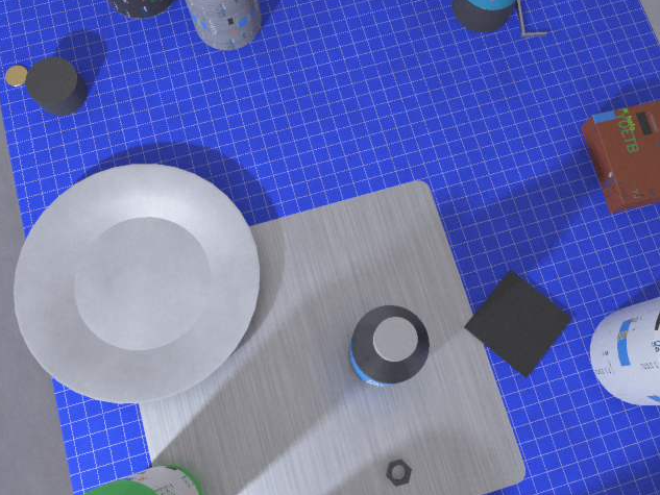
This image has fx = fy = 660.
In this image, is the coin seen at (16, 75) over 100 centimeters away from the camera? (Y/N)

N.

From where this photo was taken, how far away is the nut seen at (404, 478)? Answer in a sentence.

In camera coordinates, the nut seen at (404, 478) has a depth of 55.3 centimeters.

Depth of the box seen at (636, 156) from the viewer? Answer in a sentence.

The camera depth at the box seen at (636, 156) is 59.7 centimeters.

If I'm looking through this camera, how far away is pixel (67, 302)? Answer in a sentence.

Relative to the camera, pixel (67, 302) sits at a depth of 59.0 centimeters.

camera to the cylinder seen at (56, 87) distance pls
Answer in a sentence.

From the lens, the cylinder seen at (56, 87) is about 61.6 centimeters away.

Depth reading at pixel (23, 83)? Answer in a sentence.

The distance between the camera and pixel (23, 83) comes out to 64.5 centimeters.

